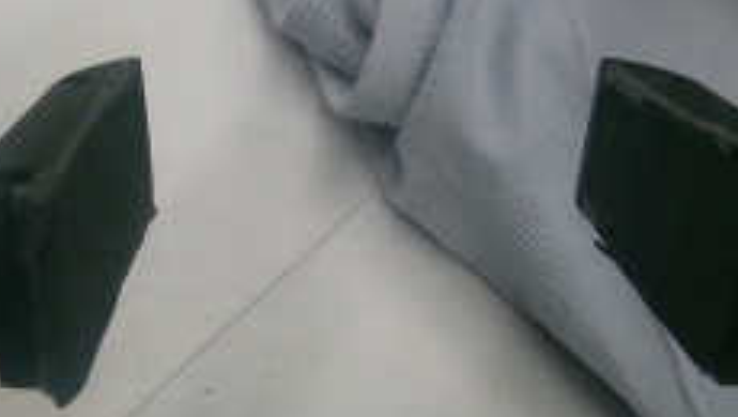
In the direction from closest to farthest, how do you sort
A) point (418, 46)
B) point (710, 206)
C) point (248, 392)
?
point (710, 206), point (248, 392), point (418, 46)

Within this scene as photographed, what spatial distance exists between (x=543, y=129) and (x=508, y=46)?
0.089 ft

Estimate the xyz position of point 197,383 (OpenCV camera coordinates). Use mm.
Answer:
(-40, 41, 163)

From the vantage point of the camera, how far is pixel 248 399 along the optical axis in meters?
0.165

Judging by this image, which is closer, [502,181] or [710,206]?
[710,206]

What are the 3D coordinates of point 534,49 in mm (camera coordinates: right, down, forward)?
(46, -45, 198)

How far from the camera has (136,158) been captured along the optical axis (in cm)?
10.2

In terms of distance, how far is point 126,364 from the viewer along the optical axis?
0.159 m

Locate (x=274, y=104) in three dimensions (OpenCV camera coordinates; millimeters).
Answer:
(-29, -31, 207)

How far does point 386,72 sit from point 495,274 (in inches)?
2.48

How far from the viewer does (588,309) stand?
0.176 meters

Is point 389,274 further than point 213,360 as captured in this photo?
Yes

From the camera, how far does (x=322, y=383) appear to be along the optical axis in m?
0.172

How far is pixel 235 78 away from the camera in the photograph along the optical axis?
0.207 m

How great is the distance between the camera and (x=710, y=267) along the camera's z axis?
0.092 metres

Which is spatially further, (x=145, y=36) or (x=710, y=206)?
(x=145, y=36)

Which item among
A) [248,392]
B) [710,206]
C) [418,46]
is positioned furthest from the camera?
[418,46]

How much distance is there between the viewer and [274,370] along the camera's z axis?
170 millimetres

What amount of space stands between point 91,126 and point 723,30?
18.8 centimetres

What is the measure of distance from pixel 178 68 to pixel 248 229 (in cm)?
5.5

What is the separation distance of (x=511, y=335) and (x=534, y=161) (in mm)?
48

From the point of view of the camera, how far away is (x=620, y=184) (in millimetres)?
108

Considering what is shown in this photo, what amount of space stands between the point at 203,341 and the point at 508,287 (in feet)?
0.271
